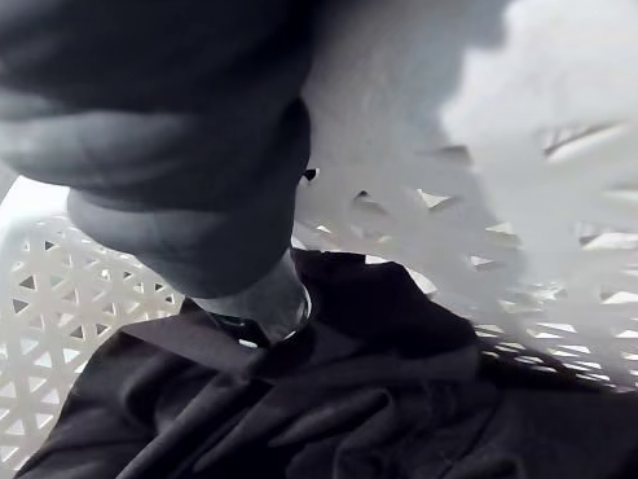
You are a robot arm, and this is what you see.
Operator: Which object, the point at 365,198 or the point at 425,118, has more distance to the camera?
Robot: the point at 365,198
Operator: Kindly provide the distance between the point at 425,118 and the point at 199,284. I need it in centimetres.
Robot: 5.2 cm
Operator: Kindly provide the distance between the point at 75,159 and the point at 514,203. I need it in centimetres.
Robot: 7.4 cm
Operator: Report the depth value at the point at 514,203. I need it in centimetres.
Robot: 7.4 cm
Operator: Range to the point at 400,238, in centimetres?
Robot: 9.8 cm
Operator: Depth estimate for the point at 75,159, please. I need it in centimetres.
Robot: 5.5 cm
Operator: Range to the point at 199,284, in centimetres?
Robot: 7.9 cm
